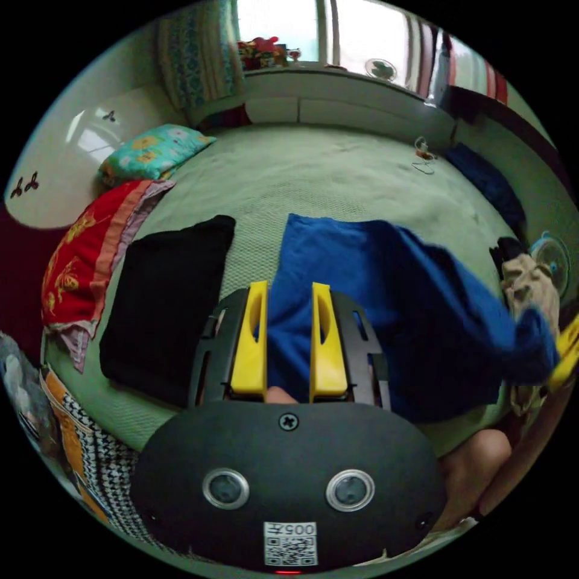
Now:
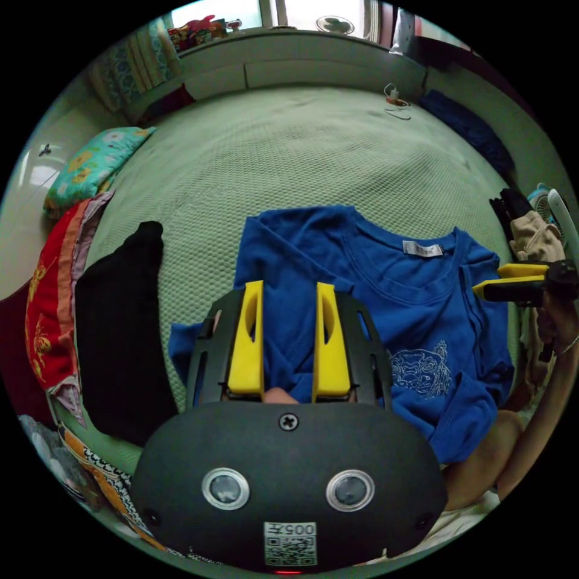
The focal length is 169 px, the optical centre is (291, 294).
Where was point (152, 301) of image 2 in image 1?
[220, 271]
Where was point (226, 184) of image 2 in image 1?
[286, 206]
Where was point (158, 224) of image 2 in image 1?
[232, 219]
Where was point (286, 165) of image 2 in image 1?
[330, 203]
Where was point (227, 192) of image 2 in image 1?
[287, 212]
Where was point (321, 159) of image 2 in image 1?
[355, 203]
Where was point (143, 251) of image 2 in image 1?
[220, 235]
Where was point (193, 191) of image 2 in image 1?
[259, 205]
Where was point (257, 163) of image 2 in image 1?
[310, 196]
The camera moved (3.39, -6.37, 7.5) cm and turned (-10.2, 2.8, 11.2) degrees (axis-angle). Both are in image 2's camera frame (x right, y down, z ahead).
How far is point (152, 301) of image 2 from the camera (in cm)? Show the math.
In image 1: (220, 271)
Lens distortion: too large to triangulate
Depth ≈ 16.1 cm
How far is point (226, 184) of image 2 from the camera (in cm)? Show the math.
In image 1: (286, 206)
Lens distortion: too large to triangulate
Depth ≈ 22.2 cm
